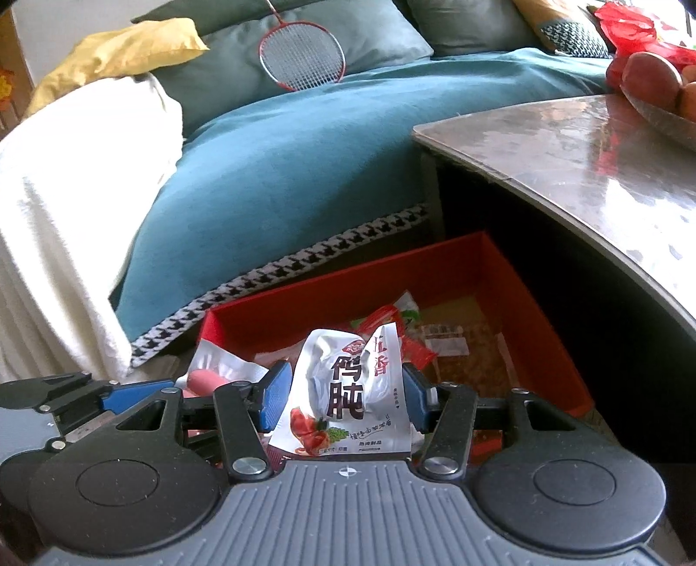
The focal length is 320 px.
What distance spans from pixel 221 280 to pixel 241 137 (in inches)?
10.82

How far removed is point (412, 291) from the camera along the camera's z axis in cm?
30.8

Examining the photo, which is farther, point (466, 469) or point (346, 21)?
point (346, 21)

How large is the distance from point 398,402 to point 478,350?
15.0cm

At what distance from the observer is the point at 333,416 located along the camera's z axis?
0.133 meters

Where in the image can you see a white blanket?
[65,209]

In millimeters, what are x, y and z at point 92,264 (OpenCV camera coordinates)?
(-254, -31, 247)

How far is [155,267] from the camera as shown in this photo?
0.285 m

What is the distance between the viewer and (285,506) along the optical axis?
0.152ft

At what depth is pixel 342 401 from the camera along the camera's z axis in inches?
5.30

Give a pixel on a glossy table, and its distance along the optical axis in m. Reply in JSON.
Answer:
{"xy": [600, 166], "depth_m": 0.185}

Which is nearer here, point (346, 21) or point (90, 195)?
point (90, 195)

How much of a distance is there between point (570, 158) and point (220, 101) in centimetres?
74.0

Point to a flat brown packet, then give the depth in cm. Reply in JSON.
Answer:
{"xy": [473, 354], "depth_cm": 25.0}

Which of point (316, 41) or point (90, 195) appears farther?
point (316, 41)

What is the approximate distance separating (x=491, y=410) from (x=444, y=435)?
0.025 meters

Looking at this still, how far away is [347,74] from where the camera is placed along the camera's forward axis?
0.681m

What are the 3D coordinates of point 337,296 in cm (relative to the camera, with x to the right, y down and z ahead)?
(-1.1, 0.1, 30.6)

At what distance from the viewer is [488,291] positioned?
286 millimetres

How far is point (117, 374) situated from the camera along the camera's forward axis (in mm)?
264
